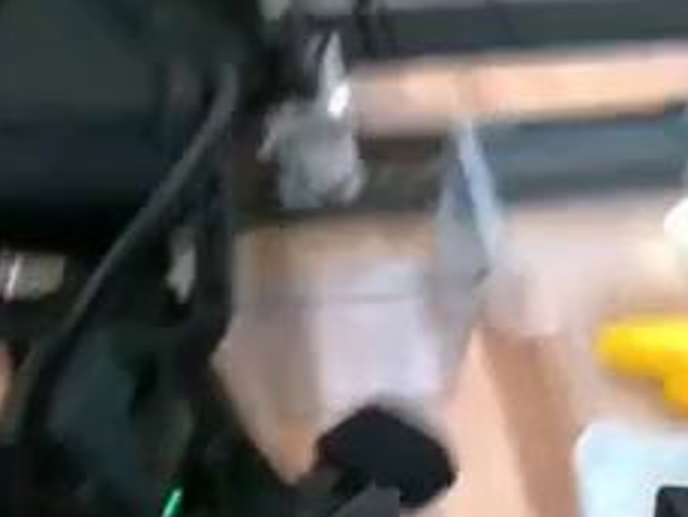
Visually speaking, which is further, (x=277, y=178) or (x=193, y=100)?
(x=277, y=178)

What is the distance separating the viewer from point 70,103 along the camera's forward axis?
0.300m

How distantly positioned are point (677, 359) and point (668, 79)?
341 millimetres

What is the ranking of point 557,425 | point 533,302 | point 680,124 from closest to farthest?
point 557,425 < point 533,302 < point 680,124

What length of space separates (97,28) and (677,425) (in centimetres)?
38.1

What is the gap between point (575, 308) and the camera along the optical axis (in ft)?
1.962

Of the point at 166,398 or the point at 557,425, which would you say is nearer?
the point at 166,398

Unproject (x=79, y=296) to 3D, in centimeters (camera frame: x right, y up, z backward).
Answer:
(-7.4, -1.1, -28.7)

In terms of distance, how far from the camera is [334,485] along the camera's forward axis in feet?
1.278

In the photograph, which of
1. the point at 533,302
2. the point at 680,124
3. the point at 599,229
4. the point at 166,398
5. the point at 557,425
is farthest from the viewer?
the point at 680,124

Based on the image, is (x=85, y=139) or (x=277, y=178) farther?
(x=277, y=178)

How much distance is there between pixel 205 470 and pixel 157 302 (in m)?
0.071

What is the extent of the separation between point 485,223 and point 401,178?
0.568 ft

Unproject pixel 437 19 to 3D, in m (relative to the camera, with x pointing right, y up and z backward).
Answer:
(0.255, 0.630, -2.684)

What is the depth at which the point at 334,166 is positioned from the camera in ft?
2.188

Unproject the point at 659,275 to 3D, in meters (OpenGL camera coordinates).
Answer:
(0.191, -0.010, -0.582)

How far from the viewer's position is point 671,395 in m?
0.535

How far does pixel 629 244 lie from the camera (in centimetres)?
60.5

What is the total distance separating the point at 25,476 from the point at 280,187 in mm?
436

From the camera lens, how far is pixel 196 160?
0.973ft

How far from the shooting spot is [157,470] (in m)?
0.269

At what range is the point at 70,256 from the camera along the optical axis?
1.010 feet
